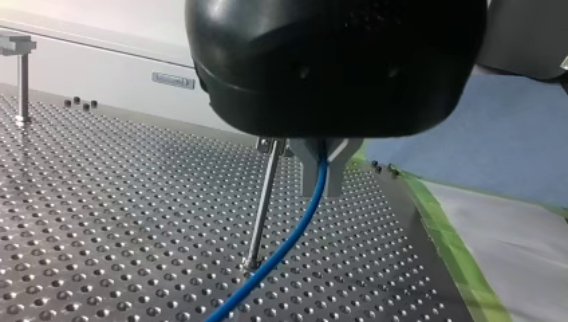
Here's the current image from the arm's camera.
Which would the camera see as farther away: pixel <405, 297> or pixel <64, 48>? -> pixel <64, 48>
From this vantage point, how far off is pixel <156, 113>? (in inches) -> 45.0
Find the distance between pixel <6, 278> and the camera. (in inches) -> 10.9
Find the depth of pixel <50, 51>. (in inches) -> 42.8
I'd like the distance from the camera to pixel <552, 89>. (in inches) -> 42.2
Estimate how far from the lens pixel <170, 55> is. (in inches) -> 43.9
